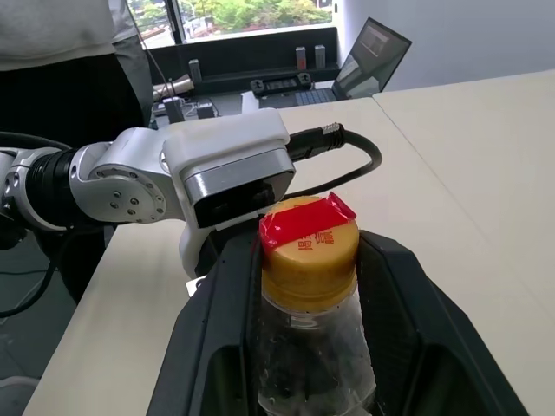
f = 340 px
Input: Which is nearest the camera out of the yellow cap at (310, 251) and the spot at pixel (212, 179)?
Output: yellow cap at (310, 251)
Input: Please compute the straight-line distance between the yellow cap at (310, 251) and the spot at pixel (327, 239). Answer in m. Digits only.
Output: 0.006
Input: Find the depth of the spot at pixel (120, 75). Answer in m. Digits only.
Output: 0.742
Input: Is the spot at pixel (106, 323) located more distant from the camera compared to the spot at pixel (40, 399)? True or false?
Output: True
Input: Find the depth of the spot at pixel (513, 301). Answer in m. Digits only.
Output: 0.282
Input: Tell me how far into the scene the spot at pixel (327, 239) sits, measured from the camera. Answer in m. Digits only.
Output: 0.090
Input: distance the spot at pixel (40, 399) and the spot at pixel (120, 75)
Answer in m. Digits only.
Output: 0.670
